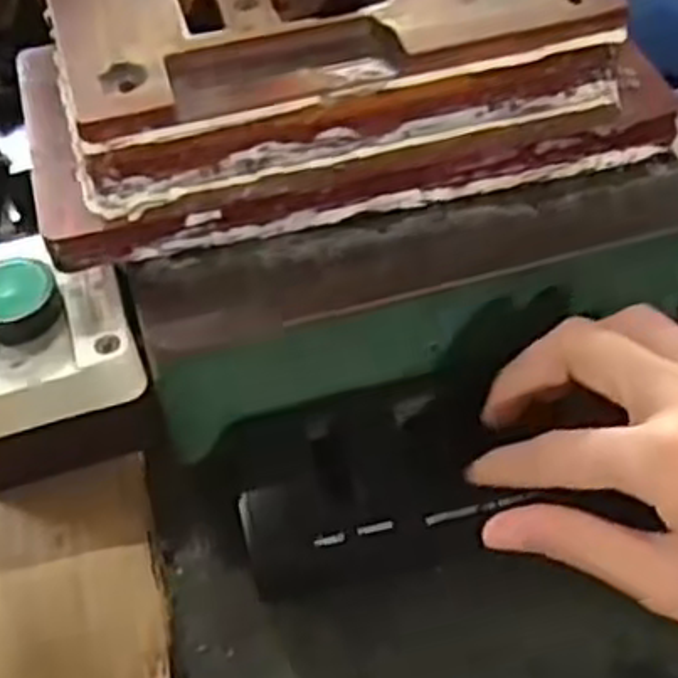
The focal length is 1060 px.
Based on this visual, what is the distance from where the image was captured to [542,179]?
1.193 feet

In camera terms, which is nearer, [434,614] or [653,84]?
[434,614]

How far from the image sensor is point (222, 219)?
0.34m

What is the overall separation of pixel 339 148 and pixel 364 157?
10 millimetres

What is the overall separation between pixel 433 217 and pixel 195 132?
8.6 centimetres

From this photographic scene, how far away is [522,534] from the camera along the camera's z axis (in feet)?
1.06

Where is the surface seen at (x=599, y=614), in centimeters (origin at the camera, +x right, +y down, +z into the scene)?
(8.0, 8.4, 32.8)

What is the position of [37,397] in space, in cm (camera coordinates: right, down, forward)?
(-9.6, 1.9, 33.5)

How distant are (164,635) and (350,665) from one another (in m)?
0.06

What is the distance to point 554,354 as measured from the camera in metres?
0.32

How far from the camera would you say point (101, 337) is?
34.1cm

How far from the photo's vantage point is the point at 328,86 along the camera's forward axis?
0.33 m

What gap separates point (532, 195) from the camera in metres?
0.36

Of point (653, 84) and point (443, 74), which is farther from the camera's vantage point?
point (653, 84)

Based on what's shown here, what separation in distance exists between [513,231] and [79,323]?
0.15 metres

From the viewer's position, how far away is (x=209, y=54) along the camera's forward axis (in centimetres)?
33.5

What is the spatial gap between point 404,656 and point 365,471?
59 mm

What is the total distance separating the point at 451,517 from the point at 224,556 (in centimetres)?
7.8

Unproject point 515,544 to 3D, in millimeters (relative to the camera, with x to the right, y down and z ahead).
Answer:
(53, 62, 324)

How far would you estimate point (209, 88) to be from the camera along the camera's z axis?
0.33 meters
